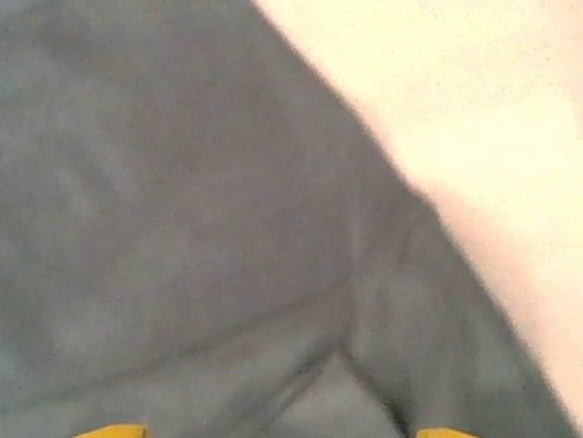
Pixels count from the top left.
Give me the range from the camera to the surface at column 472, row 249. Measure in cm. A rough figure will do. 21 cm
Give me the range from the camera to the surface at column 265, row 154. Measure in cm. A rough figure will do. 22 cm
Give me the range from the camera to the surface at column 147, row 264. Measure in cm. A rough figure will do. 23 cm
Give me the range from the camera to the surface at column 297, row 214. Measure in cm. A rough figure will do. 22 cm
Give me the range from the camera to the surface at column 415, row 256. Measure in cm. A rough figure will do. 21 cm
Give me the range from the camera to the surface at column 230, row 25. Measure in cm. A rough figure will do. 23 cm
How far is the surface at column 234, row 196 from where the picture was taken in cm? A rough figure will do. 22 cm
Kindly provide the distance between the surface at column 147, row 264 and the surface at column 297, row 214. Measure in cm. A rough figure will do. 6 cm
